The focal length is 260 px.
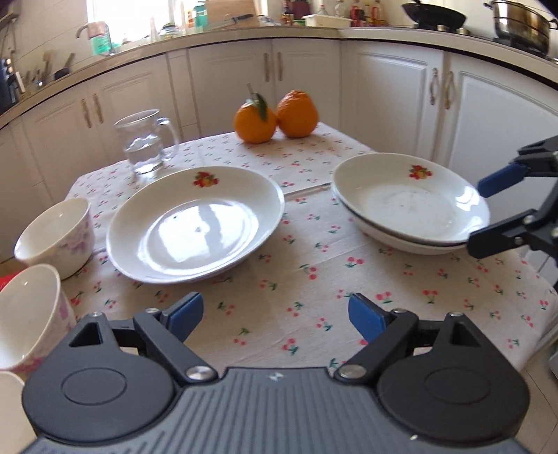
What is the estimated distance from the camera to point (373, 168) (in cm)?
30.9

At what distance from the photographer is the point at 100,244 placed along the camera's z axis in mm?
262

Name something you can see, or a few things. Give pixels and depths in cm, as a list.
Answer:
- white fruit-print plate (195, 223): 27.9 cm
- cherry-print tablecloth (279, 272): 22.1 cm

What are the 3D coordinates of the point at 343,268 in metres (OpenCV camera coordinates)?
(0.058, 0.029, 0.221)

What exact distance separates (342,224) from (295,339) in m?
0.140

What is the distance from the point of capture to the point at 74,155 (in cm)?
88.7

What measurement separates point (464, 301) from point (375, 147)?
113.6cm

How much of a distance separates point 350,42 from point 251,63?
0.505 meters

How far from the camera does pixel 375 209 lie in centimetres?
27.6

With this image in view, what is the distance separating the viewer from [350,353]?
16.0cm

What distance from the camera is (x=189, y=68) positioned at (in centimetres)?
90.4

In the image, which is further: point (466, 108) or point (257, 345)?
point (466, 108)

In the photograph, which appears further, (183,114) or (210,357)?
(183,114)

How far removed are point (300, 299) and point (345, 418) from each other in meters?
0.156

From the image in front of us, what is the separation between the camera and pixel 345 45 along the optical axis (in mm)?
1022

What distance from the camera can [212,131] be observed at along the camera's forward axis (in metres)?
1.125

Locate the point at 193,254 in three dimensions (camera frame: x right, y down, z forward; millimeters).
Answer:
(-81, 18, 244)

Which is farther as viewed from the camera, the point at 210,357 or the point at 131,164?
the point at 131,164
